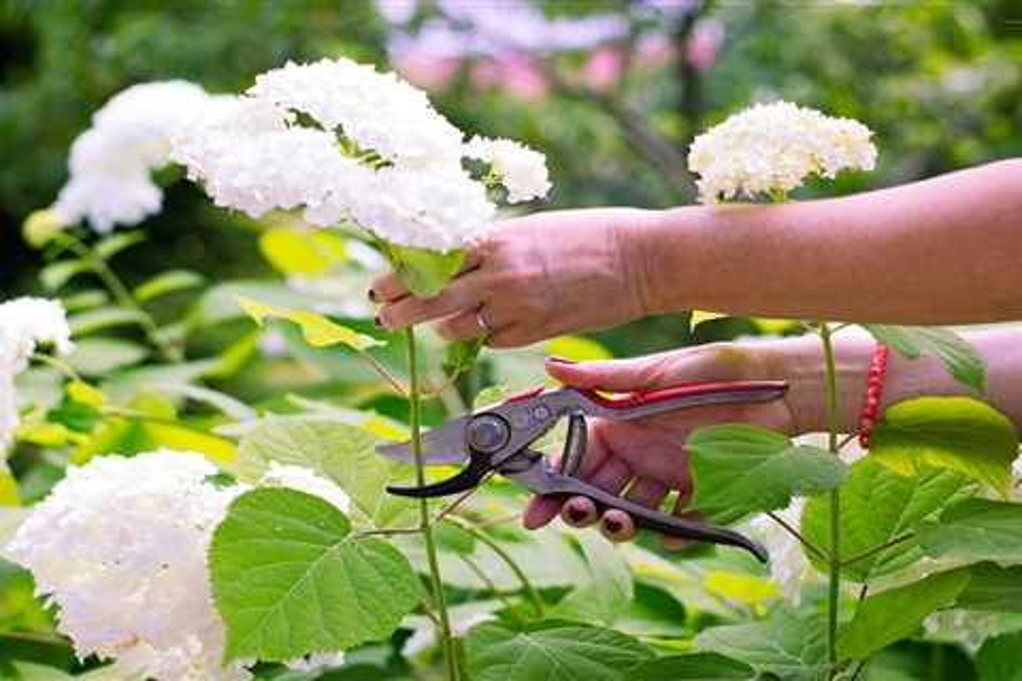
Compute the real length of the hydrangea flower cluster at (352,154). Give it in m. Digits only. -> 0.17
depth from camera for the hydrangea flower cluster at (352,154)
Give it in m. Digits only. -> 1.21
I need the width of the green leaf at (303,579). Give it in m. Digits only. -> 0.10
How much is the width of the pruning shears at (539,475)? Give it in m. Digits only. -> 0.05
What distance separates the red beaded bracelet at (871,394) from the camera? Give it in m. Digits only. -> 1.38
